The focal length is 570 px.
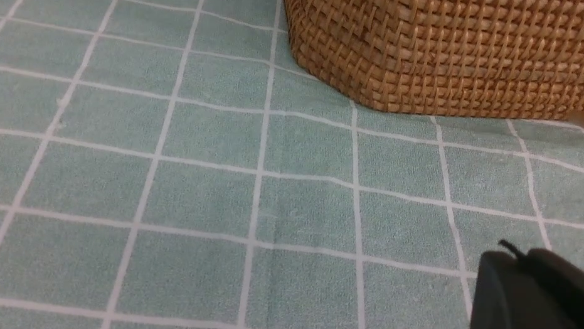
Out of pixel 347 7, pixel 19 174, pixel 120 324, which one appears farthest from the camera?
pixel 347 7

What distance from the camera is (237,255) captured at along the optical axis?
23.5 cm

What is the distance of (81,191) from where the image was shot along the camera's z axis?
241 mm

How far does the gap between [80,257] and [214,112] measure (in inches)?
3.95

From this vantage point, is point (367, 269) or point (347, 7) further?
point (347, 7)

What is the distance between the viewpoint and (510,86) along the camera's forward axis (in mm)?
313

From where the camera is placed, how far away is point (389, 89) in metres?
0.303

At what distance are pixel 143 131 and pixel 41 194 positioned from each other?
0.180 ft

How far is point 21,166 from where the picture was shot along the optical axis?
24.3 cm

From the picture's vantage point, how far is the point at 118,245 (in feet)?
0.747

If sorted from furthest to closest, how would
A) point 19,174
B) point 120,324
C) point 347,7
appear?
point 347,7 → point 19,174 → point 120,324

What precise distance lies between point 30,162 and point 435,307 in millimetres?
182

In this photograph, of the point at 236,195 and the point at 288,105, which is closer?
the point at 236,195

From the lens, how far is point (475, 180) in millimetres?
294

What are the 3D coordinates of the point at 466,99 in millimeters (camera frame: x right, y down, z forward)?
(98, -37, 317)

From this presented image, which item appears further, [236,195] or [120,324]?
[236,195]

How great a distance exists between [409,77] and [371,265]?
108 millimetres

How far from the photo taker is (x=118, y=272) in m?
0.220

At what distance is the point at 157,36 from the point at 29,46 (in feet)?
0.215

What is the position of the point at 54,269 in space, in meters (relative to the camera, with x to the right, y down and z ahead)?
(-0.089, 0.039, 0.215)

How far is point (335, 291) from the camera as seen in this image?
0.233m

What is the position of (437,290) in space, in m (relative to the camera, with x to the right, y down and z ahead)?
(0.062, 0.054, 0.244)

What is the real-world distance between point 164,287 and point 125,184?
53mm
